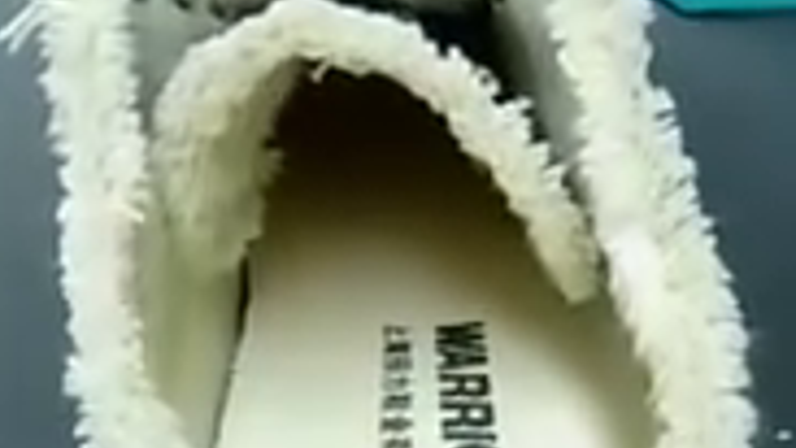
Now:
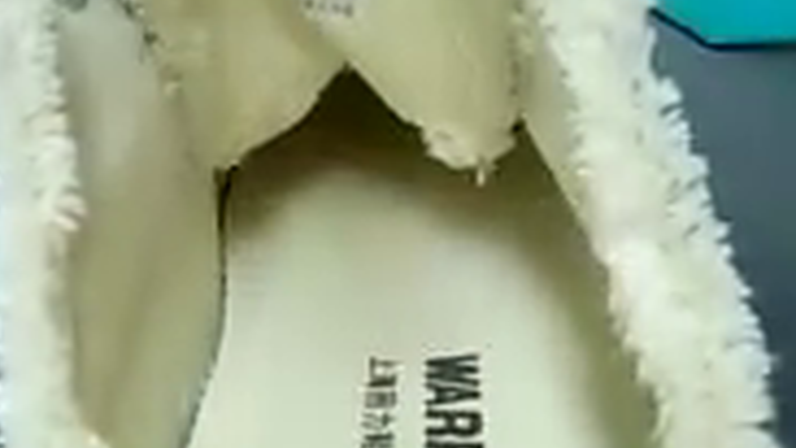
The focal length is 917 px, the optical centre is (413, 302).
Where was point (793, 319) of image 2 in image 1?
[761, 280]
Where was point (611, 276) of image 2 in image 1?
[610, 262]
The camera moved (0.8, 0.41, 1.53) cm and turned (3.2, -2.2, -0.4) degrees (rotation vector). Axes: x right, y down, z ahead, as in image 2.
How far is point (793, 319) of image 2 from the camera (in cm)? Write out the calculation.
In image 1: (761, 280)
Lens distortion: too large to triangulate
Estimated depth ≈ 18.8 cm
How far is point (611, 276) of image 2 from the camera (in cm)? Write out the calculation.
In image 1: (610, 262)
Lens distortion: small
Without the rotation = (610, 262) rotated by (-3.2, 2.2, 0.4) degrees = (647, 315)
Disparity in y = 315 − 276 = 39 px
Pixels from centre = 315 − 302 = 13 px
Depth = (focal length × move down − pixels from centre × move ahead) ÷ disparity = (917 × 0.41 − 13 × 1.53) ÷ 39 = (375.97 − 19.89) ÷ 39 = 356.08 ÷ 39 = 9.1 cm
